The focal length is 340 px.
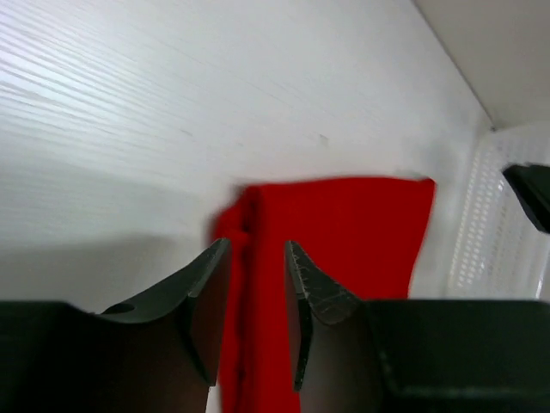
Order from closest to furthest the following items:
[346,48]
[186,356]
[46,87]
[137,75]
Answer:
[186,356], [46,87], [137,75], [346,48]

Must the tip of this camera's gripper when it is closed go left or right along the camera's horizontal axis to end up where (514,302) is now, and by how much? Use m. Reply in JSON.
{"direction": "right", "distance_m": 0.031}

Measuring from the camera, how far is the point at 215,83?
194mm

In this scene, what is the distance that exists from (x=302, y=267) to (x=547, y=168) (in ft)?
1.152

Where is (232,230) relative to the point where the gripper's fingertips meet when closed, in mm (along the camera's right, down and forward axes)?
(-18, -3, 72)

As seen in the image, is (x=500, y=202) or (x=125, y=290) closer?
(x=125, y=290)

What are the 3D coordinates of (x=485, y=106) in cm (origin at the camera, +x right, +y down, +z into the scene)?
(33.3, -15.9, 51.3)

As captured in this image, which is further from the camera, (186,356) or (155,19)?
(155,19)

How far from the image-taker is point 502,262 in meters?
0.530

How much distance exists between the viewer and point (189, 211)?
0.648ft

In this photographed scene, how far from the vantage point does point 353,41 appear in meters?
0.275

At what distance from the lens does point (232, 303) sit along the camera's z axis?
0.233m

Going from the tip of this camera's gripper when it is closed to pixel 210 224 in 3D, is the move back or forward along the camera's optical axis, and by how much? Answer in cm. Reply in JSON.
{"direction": "forward", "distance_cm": 6.0}

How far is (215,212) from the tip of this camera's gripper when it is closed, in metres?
0.069

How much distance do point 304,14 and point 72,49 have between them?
0.156m

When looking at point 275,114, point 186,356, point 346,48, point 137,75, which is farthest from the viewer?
point 346,48

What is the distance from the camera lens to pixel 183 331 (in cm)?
8.6

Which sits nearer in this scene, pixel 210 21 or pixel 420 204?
pixel 210 21

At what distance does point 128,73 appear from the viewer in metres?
0.160

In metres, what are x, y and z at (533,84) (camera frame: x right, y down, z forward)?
(0.339, -0.160, 0.428)

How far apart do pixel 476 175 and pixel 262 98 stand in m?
0.480

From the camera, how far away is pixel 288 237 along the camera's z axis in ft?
0.841

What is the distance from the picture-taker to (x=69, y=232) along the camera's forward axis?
0.509 feet

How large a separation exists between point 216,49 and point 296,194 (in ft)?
0.375

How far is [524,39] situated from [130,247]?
0.439 m

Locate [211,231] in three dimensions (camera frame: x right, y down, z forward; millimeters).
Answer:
(-35, 13, 211)

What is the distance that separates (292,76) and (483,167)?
45.6 cm
